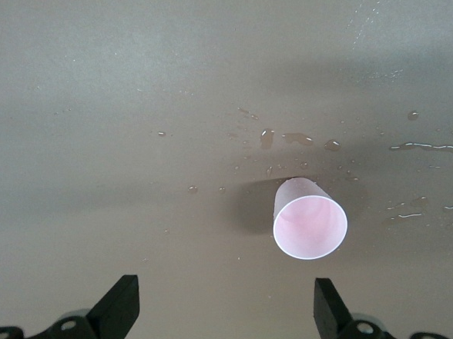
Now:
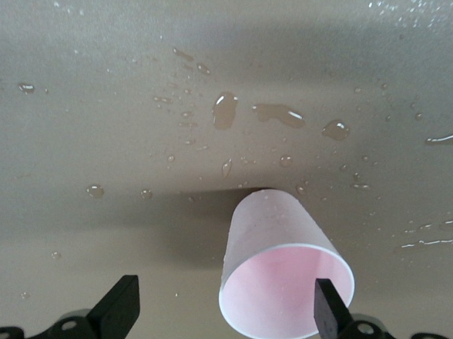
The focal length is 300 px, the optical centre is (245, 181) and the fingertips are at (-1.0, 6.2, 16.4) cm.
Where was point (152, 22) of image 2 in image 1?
[228, 96]
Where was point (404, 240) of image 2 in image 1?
[388, 214]
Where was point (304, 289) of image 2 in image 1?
[321, 234]
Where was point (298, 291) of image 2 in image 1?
[318, 236]
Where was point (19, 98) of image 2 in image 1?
[157, 139]
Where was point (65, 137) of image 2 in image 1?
[179, 159]
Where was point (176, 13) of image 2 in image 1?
[240, 90]
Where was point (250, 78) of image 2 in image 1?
[280, 120]
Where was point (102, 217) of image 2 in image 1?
[195, 206]
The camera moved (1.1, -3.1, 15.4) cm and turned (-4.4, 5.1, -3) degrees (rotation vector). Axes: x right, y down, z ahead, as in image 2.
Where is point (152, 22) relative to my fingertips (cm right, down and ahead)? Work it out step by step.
In image 1: (228, 96)
Lens distortion: small
Corrected for the turn = (228, 96) rotated by (4.4, -5.1, 3) degrees = (205, 68)
Disparity in x = 205 - 152 = 53 px
Pixels from centre = 205 - 245 = -40 px
Depth = (focal length · move right - pixels from centre · move ahead) / disparity = (300 · 1.1 - (-40) · 15.4) / 53 = (330 - (-616)) / 53 = 946 / 53 = 17.8 cm
Right of the camera ≈ -5.6 cm
Down from the camera ≈ -9.6 cm
From the fingertips = (right, down, depth) - fingertips = (-5.6, -9.6, 17.8) - (-1.0, 6.2, 16.4) = (-4.6, -15.8, 1.4) cm
Between the fingers? no
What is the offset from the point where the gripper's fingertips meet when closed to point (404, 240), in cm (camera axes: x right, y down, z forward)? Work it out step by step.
In image 1: (388, 214)
Lens distortion: small
Corrected for the turn = (388, 214) rotated by (4.4, -5.1, 3) degrees = (354, 196)
Disparity in x = 354 - 404 = -50 px
Pixels from centre = 354 - 245 = 109 px
Depth = (focal length · move right - pixels from centre · move ahead) / disparity = (300 · 1.1 - 109 · 15.4) / (-50) = (330 - 1678.6) / (-50) = -1348.6 / (-50) = 27.0 cm
Right of the camera ≈ 14.5 cm
Down from the camera ≈ 5.3 cm
From the fingertips = (right, down, depth) - fingertips = (14.5, 5.3, 27.0) - (-1.0, 6.2, 16.4) = (15.5, -0.9, 10.6) cm
Between the fingers? no
